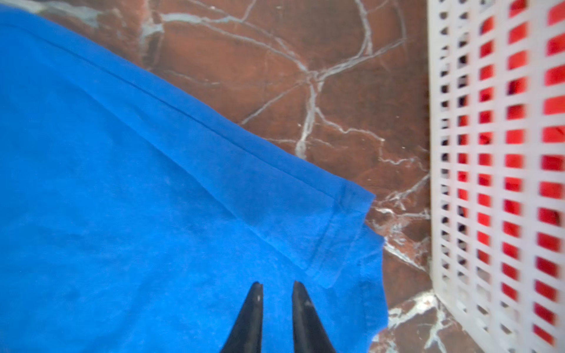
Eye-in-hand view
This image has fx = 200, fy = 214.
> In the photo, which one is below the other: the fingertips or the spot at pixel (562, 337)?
The spot at pixel (562, 337) appears below the fingertips in the photo.
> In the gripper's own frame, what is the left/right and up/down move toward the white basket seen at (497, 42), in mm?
Move 105 mm to the right and 99 mm up.
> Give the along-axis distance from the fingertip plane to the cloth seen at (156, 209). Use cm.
4.0 cm in the pointing direction.
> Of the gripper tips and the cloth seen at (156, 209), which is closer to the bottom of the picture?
The gripper tips are closer to the bottom edge than the cloth seen at (156, 209).
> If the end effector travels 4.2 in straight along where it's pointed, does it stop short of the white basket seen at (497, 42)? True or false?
false
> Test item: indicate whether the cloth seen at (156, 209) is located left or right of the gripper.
Left.
